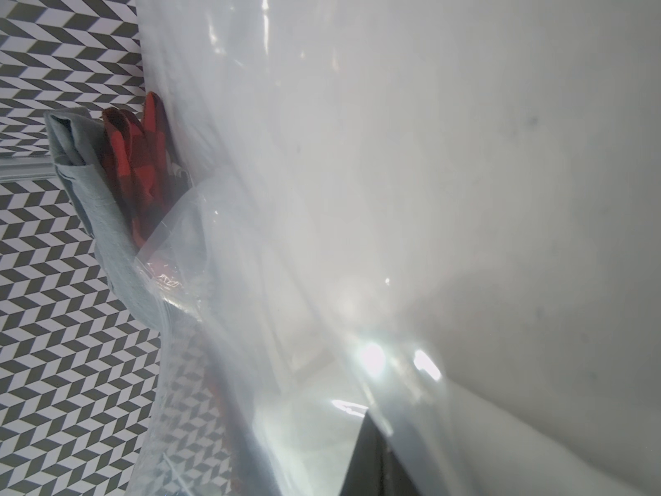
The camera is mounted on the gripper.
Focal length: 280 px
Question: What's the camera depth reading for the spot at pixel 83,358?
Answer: Seen from the camera, the spot at pixel 83,358 lies at a depth of 602 millimetres.

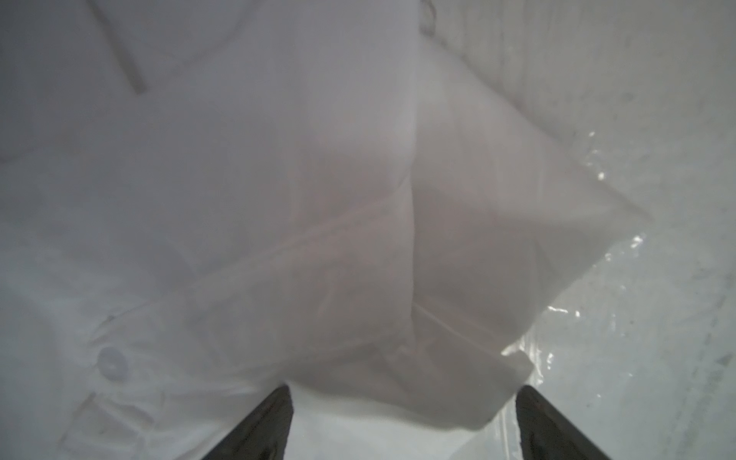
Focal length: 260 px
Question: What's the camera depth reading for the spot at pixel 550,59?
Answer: Seen from the camera, the spot at pixel 550,59 lies at a depth of 79 millimetres.

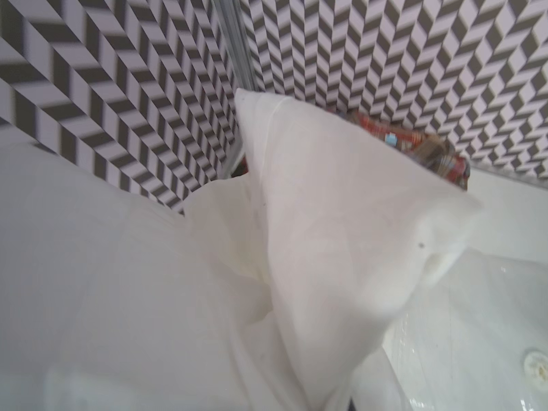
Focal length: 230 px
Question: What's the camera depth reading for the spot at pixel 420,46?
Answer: Seen from the camera, the spot at pixel 420,46 lies at a depth of 346 millimetres.

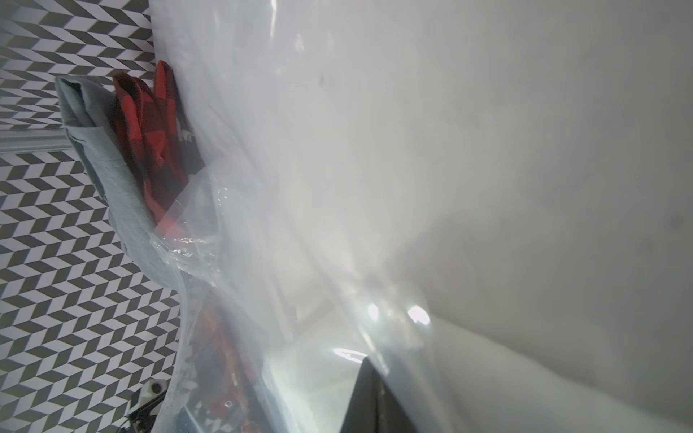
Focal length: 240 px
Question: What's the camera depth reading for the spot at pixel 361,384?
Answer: Seen from the camera, the spot at pixel 361,384 lies at a depth of 73 millimetres.

